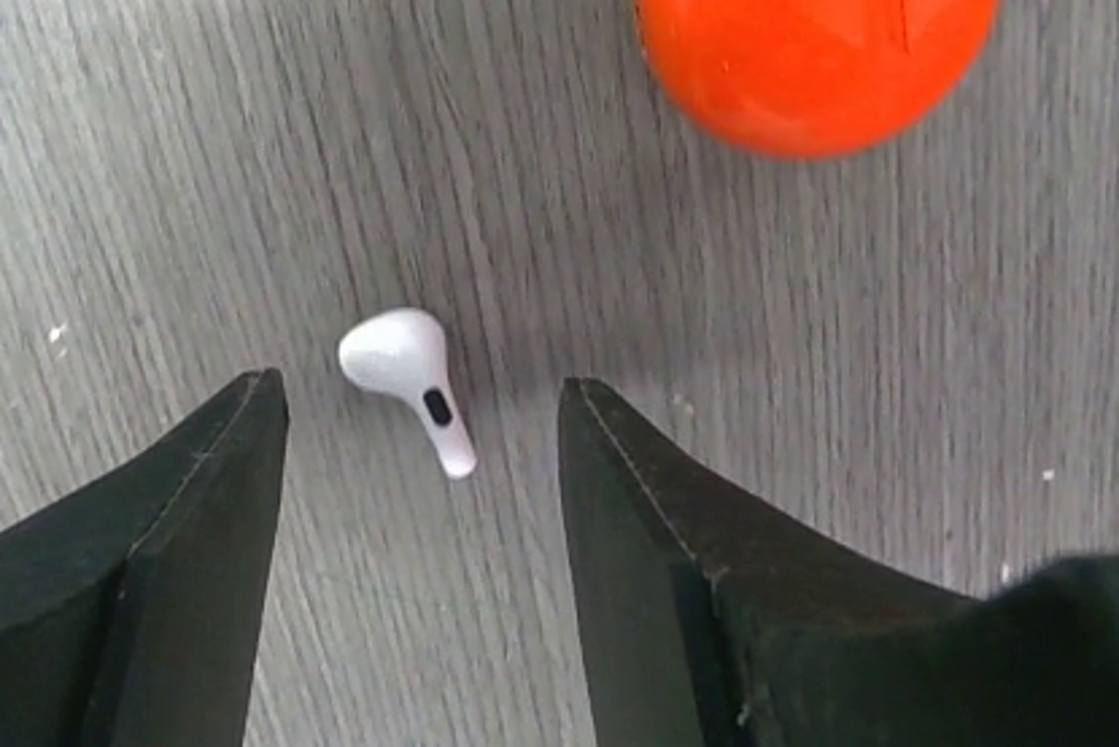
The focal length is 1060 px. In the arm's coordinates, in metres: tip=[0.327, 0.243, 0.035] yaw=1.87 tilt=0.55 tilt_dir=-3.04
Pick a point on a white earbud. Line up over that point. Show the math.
White earbud: pixel (389, 354)
Going straight down, the gripper lands at: (408, 354)
Offset right in the image ≈ -0.003 m
Offset up in the image ≈ 0.000 m
Image right, in the arm's axes = (cos(yaw), sin(yaw)) = (cos(1.87), sin(1.87)) = (-0.295, 0.956)
Image up, in the arm's axes = (-sin(yaw), cos(yaw)) = (-0.956, -0.295)
Move = offset right × image right + offset up × image up = -0.003 × (-0.295, 0.956) + 0.000 × (-0.956, -0.295) = (0.001, -0.003) m
New position = tip + move = (0.327, 0.243) + (0.001, -0.003) = (0.328, 0.240) m
Length of the move = √(0.001² + (-0.003)²) = 0.003 m
Lined up before moving (within 0.02 m)? 0.003 < 0.02, so yes
